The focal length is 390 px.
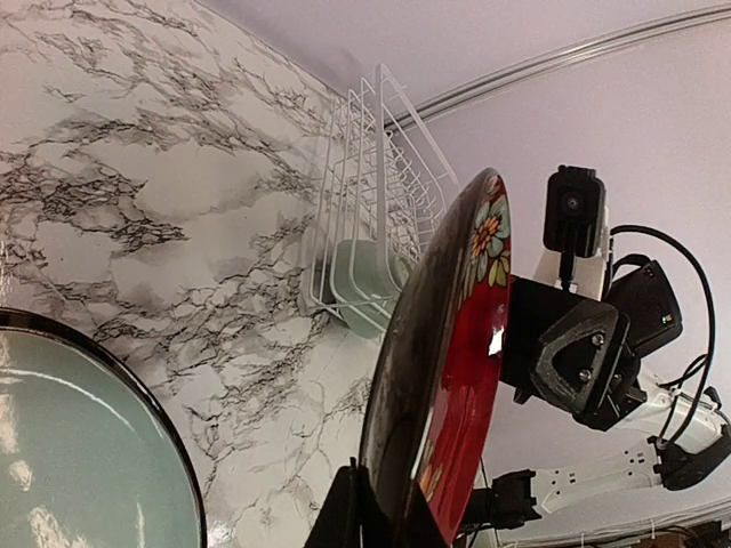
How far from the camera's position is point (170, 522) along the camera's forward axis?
17.1 centimetres

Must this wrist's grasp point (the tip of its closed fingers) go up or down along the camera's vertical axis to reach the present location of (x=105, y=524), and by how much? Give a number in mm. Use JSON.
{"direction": "down", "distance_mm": 89}

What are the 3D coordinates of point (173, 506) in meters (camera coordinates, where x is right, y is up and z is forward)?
(-0.114, -0.128, 0.174)

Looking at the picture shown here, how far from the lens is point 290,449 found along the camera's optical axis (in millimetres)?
316

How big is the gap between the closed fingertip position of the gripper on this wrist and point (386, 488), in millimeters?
22

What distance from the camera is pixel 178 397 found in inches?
9.39

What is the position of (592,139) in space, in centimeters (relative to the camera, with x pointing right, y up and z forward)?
(44.2, 28.6, 65.7)

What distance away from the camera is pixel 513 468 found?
72.3 centimetres

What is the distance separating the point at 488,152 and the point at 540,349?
0.693 metres

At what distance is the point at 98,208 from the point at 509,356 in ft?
0.965

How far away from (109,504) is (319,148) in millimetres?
486

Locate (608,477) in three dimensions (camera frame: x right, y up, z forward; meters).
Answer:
(0.329, -0.275, 0.423)

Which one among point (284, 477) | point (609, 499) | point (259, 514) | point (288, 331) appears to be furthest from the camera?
point (609, 499)

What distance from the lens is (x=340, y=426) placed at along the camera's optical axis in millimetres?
389

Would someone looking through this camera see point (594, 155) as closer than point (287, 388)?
No

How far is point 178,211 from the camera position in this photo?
0.930ft

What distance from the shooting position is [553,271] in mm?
263

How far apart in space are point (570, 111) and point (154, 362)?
32.39 inches

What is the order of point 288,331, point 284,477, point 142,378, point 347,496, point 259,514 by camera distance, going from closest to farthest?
point 347,496, point 142,378, point 259,514, point 284,477, point 288,331

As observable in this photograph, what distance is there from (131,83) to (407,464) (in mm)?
352

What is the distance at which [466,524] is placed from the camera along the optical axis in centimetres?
51.6

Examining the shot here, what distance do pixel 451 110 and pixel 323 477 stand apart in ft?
2.506

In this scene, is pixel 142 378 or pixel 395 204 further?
pixel 395 204

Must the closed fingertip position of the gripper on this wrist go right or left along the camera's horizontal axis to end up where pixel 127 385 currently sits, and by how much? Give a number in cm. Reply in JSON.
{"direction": "left", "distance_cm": 13.7}

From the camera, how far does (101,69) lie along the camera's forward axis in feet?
0.754

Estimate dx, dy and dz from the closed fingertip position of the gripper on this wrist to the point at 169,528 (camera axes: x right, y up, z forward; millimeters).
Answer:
(-118, -89, 77)

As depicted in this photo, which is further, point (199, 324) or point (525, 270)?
point (525, 270)
